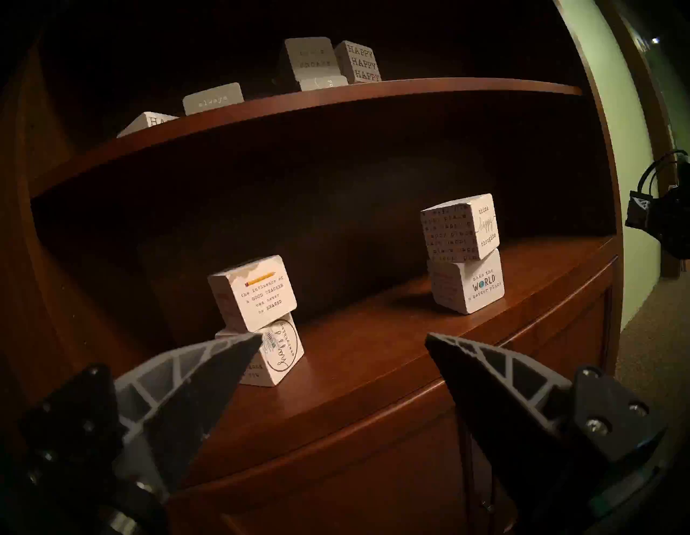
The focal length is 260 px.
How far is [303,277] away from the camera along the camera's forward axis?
54.5cm

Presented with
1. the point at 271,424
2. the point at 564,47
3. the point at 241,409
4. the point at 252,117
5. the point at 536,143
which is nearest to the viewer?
the point at 252,117

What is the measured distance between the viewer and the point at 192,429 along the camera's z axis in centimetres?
7.0

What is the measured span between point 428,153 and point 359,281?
0.340 meters

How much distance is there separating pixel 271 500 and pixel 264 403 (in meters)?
0.115

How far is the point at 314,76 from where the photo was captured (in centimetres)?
36.7

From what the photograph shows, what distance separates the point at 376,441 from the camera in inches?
11.05

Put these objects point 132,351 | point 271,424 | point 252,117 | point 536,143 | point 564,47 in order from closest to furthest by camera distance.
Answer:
point 252,117
point 271,424
point 132,351
point 564,47
point 536,143

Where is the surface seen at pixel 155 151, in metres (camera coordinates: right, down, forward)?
(-0.176, -0.107, 0.220)

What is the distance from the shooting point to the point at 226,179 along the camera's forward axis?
425mm

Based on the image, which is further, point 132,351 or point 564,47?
point 564,47

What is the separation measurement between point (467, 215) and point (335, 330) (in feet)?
0.858

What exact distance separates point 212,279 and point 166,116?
230 millimetres

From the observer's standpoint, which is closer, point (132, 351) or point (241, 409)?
point (241, 409)

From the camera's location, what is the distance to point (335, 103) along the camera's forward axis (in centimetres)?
25.1

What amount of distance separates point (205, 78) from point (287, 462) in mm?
622

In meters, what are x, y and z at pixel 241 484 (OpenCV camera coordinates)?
(-0.108, 0.232, 0.240)

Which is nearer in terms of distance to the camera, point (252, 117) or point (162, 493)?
point (162, 493)

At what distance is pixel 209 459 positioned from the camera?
9.22 inches

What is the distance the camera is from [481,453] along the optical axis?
34.7 centimetres

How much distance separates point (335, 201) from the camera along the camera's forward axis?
54.5 centimetres

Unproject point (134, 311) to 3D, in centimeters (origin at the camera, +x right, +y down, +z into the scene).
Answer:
(-32.7, 7.1, 37.0)

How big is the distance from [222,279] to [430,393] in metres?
0.275
